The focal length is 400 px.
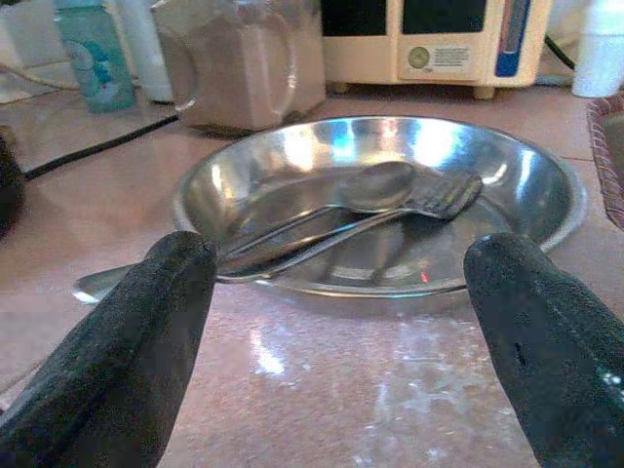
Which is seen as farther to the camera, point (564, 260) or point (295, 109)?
point (295, 109)

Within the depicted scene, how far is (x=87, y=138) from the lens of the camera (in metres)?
0.382

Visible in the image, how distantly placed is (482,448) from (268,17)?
300 mm

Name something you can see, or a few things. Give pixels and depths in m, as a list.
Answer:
- spoon (375,186): 0.230 m
- fork (429,201): 0.217 m

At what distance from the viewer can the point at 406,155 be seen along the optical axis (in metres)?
0.250

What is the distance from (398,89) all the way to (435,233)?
0.296 metres

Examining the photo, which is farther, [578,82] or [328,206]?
[578,82]

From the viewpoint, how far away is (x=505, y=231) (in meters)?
0.192

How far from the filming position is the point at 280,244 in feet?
0.609

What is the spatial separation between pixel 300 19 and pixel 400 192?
19.0 centimetres

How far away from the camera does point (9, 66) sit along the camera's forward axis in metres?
0.553

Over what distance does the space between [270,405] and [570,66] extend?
1.573 ft

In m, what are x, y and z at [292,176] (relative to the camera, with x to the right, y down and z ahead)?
(-0.014, -0.036, 0.242)

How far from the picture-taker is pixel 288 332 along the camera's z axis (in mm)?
151

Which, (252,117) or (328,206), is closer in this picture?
(328,206)

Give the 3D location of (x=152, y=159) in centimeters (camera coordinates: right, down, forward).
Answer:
(-13.3, -6.3, 32.0)

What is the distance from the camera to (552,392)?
6.6cm

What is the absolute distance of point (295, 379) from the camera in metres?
0.133
